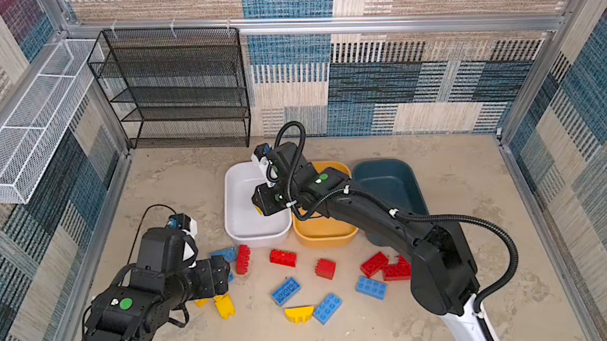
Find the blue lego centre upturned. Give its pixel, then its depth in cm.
(287, 290), 90.8 cm
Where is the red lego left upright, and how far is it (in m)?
(244, 251), 0.968 m
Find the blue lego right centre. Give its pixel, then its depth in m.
(369, 287), 0.913 m
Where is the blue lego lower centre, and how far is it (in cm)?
(330, 305), 88.7 cm
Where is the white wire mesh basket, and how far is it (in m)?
(69, 71), 0.912 m
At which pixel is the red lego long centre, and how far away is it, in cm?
(276, 256), 95.2 cm
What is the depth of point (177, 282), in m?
0.61
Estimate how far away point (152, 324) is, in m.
0.51
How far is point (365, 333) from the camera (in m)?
0.87
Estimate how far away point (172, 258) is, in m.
0.58
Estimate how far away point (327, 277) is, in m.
0.94
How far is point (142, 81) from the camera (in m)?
1.10
